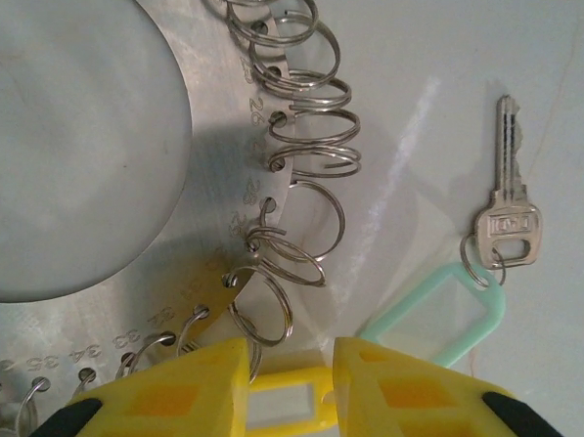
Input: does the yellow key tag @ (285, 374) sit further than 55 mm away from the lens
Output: yes
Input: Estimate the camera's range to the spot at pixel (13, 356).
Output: 99 mm
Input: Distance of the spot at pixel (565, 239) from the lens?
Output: 128 mm
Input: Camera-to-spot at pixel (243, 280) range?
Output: 106 mm
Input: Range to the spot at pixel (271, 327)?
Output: 112 mm
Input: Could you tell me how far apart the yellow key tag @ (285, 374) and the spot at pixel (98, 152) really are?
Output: 80 mm
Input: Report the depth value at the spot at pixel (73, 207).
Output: 96 mm
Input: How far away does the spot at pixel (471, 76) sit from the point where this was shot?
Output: 113 mm
